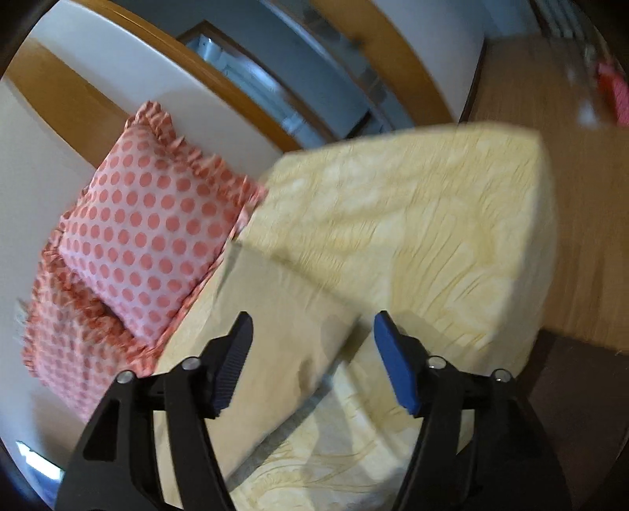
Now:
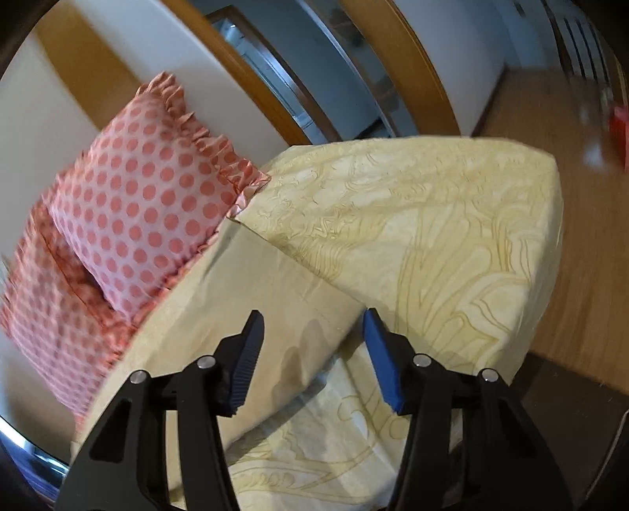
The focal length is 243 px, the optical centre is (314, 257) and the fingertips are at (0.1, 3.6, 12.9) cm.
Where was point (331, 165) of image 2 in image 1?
[322, 172]
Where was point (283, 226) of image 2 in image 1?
[283, 239]
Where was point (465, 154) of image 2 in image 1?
[448, 145]
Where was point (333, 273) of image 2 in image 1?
[332, 281]
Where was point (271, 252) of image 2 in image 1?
[274, 267]
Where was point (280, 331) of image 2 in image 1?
[288, 341]
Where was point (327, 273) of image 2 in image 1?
[327, 282]
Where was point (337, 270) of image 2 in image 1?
[335, 278]
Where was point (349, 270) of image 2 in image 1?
[346, 277]
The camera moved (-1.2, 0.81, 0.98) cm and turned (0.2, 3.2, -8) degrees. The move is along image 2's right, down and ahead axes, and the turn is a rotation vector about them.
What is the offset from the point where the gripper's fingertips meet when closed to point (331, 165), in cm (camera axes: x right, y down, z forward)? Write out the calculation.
In image 1: (322, 172)
Lens distortion: small
Without the rotation = (322, 172) rotated by (-0.2, -3.2, 8) degrees = (320, 174)
Shift in x = 320 − 331 = -11 px
Pixels from centre = 320 − 314 = 6 px
Depth = (focal length × move right − pixels from centre × move ahead) ÷ shift = (243 × (-1.2) − 6 × 0.98) ÷ (-11) = (-291.6 − 5.88) ÷ (-11) = -297.48 ÷ (-11) = 27.0 cm
Right of the camera ≈ 2.1 cm
Down from the camera ≈ -10.8 cm
Offset = (right, down, depth) − fingertips = (2.1, -10.8, 27.0) − (0.1, 3.6, 12.9) = (2.0, -14.4, 14.1) cm
Would closing now pinch that exact spot? no
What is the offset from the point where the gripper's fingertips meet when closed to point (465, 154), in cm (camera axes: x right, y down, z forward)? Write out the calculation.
In image 1: (448, 145)
Lens distortion: too large to triangulate
Depth by eye ≈ 15.0 cm
Right of the camera ≈ 11.9 cm
Down from the camera ≈ -8.0 cm
Offset = (right, down, depth) − fingertips = (11.9, -8.0, 15.0) − (0.1, 3.6, 12.9) = (11.8, -11.6, 2.1) cm
Would closing now pinch that exact spot? no
